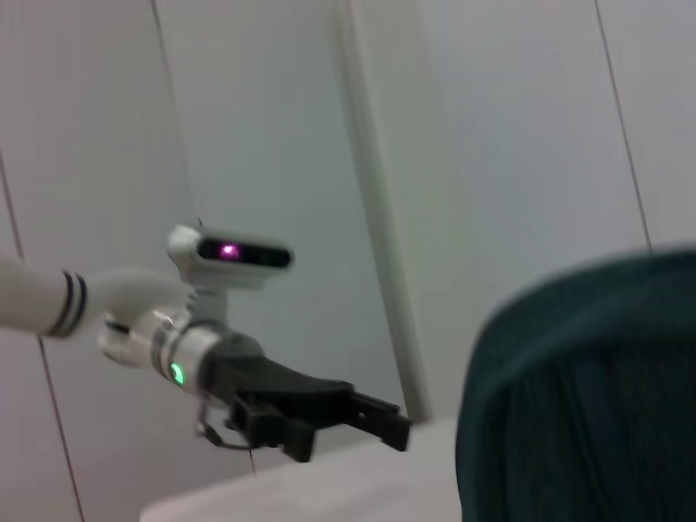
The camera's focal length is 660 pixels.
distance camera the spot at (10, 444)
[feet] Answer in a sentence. Relative to the camera, the spot at (10, 444) sits at a depth of 4.5 ft.
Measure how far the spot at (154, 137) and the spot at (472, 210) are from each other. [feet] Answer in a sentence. The straight-line distance between the spot at (154, 137) and the spot at (472, 210) is 2.6 ft.
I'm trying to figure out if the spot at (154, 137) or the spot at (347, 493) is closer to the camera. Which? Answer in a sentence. For the spot at (154, 137) versus the spot at (347, 493), closer to the camera is the spot at (347, 493).
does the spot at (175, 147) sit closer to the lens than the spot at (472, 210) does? No.
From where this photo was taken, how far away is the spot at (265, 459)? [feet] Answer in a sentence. The spot at (265, 459) sits 4.7 ft from the camera.
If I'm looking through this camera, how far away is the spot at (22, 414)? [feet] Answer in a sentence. The scene depth at the spot at (22, 414) is 4.6 ft.
